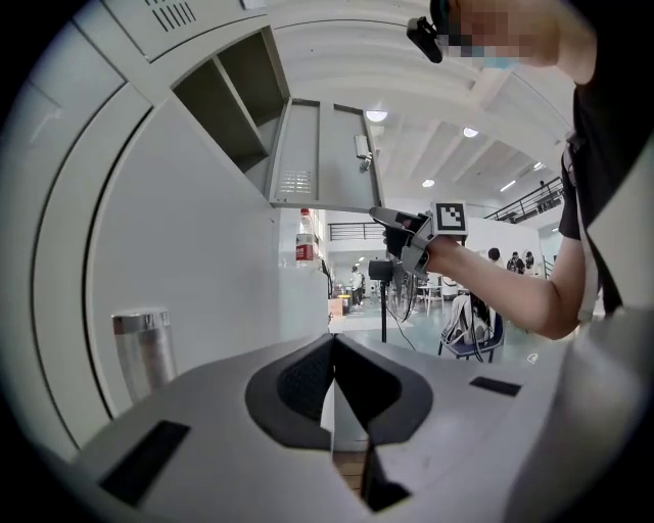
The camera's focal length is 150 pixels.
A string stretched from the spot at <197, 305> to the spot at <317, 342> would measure 0.113m.
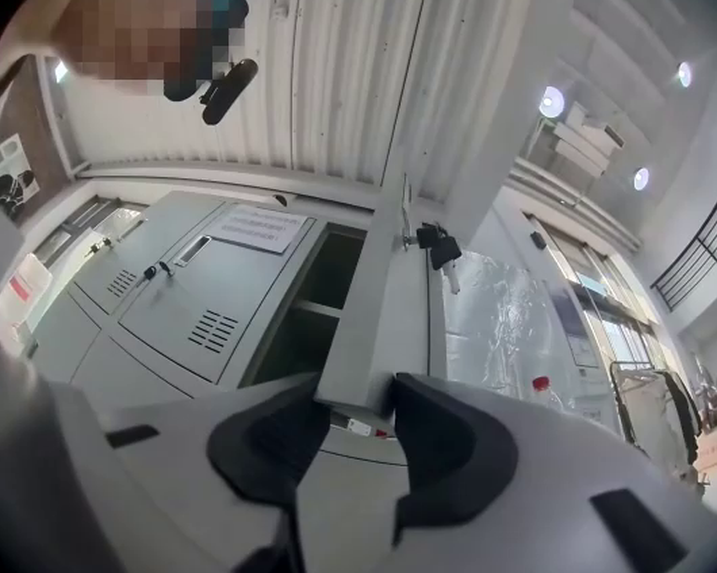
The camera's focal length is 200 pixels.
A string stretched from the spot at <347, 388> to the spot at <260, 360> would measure 0.266m.
